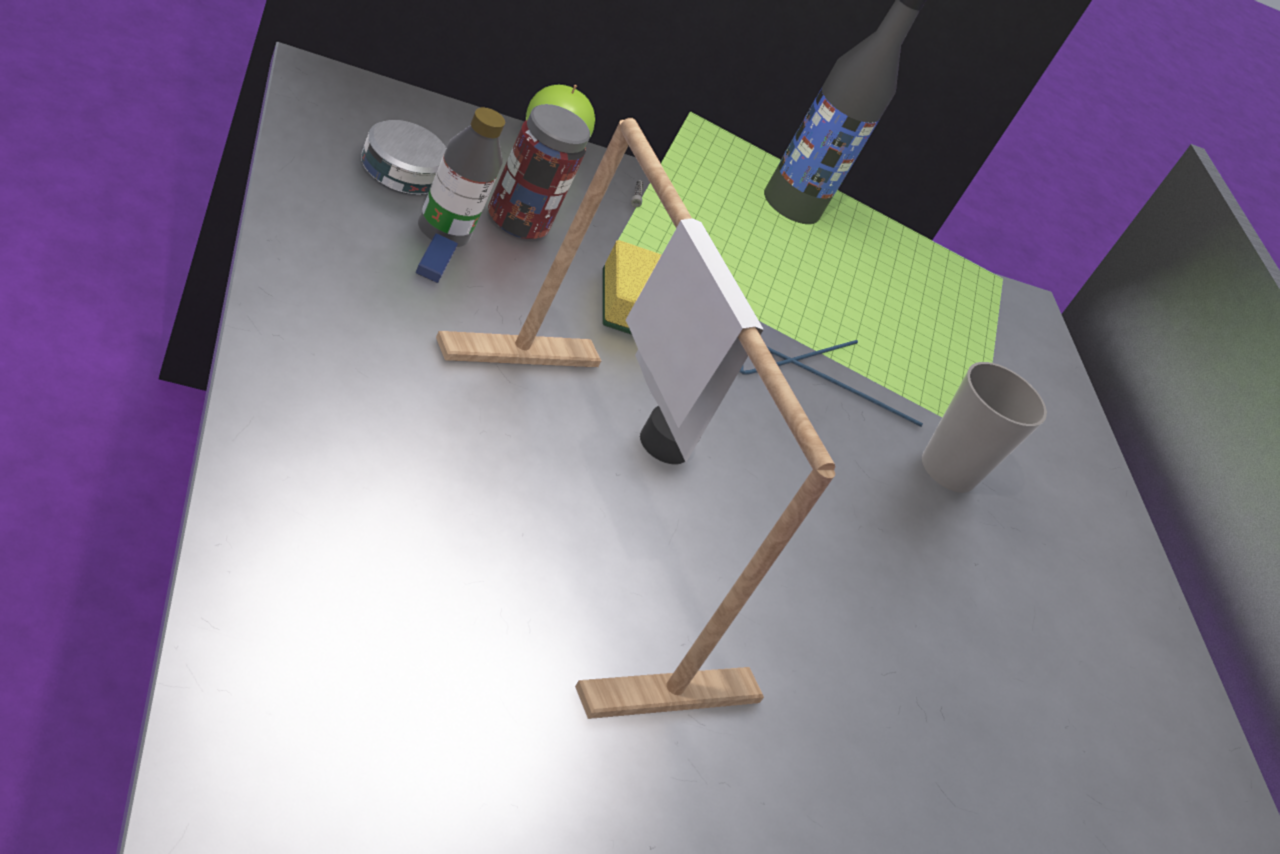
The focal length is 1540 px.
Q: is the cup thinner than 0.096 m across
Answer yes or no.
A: Yes.
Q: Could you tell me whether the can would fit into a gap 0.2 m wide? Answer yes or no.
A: Yes.
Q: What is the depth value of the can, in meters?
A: 1.5
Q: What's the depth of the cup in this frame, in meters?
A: 1.5
